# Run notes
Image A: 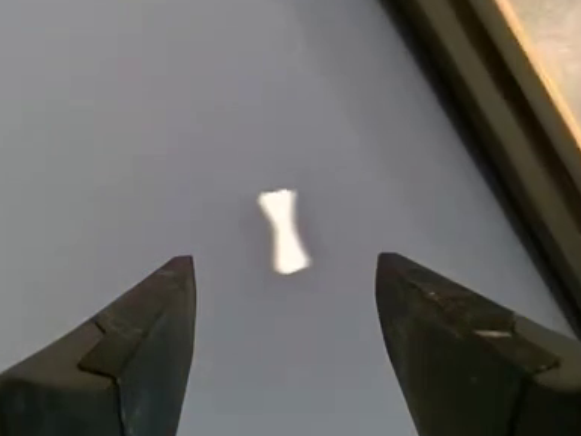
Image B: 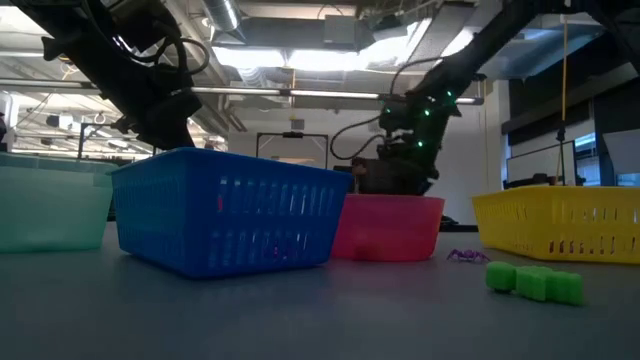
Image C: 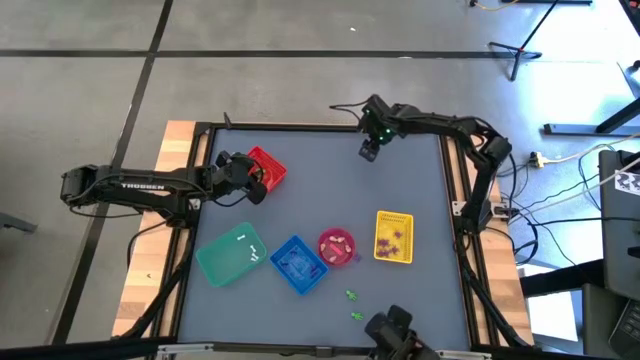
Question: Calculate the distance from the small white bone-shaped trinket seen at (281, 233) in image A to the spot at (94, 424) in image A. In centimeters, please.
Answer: 10.8

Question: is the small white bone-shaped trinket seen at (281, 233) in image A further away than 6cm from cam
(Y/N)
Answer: Y

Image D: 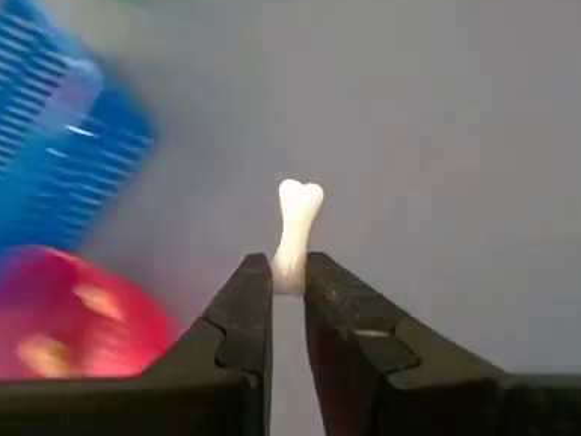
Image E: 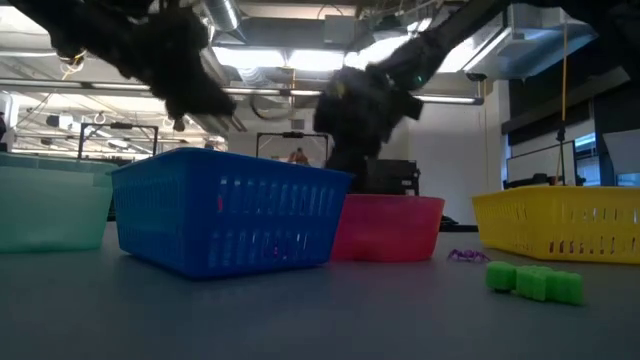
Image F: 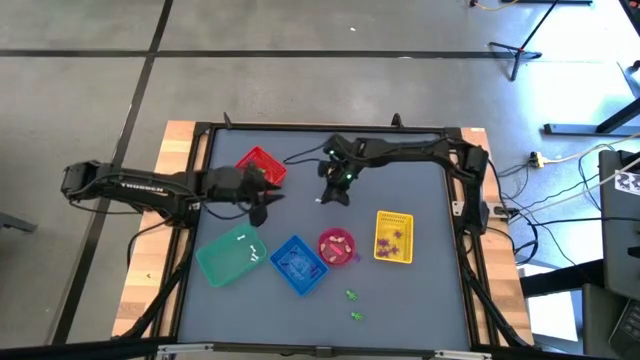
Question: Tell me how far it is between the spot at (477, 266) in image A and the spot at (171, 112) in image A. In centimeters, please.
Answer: 10.9

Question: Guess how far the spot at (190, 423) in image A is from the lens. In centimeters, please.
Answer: 15.3

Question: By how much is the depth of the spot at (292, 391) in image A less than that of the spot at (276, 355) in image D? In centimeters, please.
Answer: 3.3

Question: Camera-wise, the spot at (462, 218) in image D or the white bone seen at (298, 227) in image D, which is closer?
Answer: white bone seen at (298, 227) in image D

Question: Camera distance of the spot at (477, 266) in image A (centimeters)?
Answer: 16.6

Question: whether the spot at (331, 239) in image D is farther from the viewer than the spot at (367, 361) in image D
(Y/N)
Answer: Y

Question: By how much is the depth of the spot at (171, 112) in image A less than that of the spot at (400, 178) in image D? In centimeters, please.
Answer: 3.6

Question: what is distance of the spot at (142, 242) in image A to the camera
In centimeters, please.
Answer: 14.7

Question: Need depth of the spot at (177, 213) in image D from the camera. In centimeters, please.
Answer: 22.8

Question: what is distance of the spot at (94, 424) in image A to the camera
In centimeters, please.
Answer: 4.9

